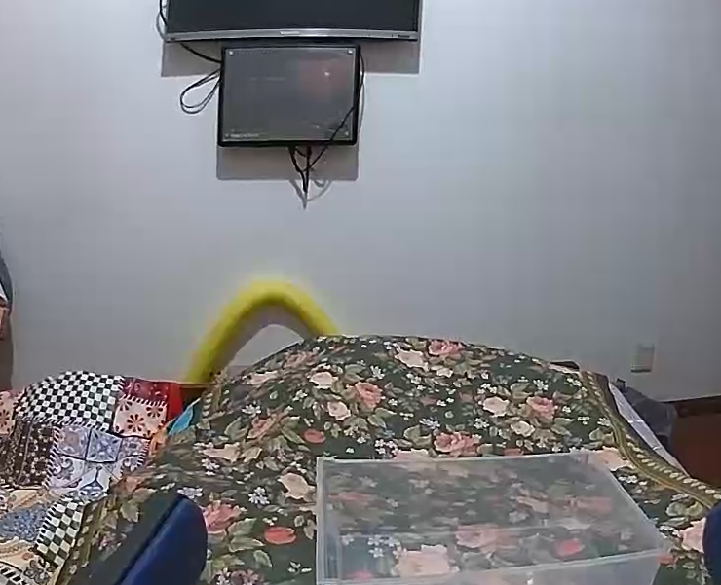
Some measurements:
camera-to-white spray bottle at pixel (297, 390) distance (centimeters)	No white spray bottle visible
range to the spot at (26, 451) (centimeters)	100.5
